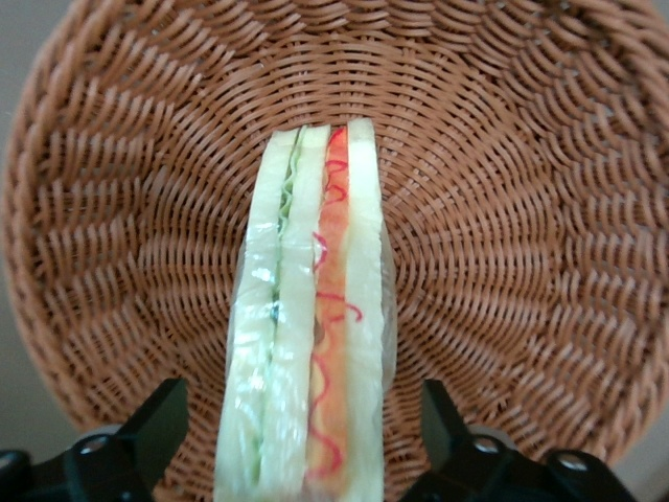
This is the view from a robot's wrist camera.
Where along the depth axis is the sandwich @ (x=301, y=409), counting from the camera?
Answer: It's 11.8 centimeters away.
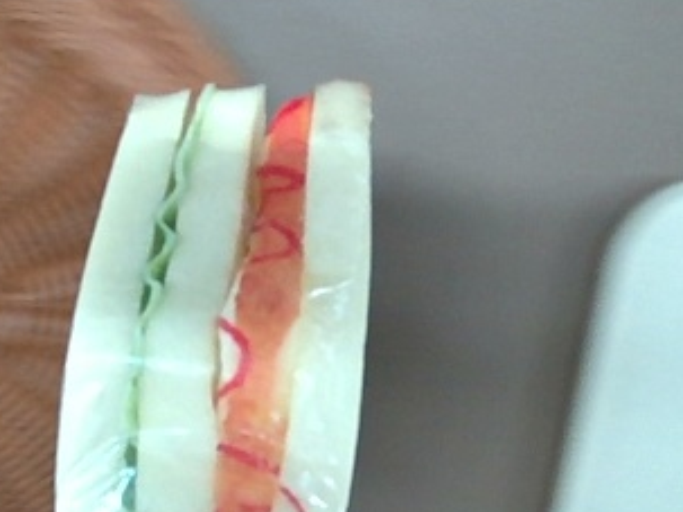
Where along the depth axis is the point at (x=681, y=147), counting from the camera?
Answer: It's 31.8 centimeters away.
